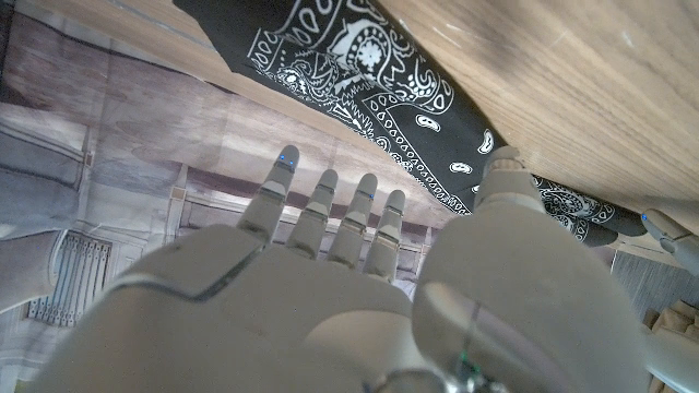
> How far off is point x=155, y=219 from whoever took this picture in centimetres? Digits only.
51.7
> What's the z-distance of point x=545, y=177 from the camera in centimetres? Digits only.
29.0
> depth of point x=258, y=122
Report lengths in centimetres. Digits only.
53.8
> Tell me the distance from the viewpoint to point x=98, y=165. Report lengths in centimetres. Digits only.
49.6
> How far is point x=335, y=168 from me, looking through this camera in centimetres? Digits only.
59.7
